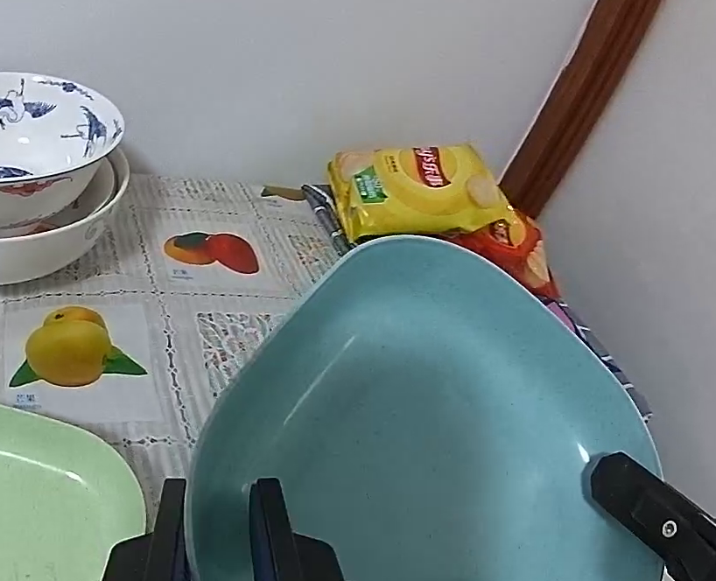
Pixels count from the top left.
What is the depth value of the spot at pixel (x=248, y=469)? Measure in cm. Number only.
12.2
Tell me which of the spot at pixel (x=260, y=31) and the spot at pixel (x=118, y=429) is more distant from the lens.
spot at pixel (x=260, y=31)
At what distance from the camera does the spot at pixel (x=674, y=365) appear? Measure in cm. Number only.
60.2
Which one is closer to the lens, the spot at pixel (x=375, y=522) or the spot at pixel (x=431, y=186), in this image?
spot at pixel (x=375, y=522)
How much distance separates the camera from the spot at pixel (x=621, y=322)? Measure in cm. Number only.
67.3
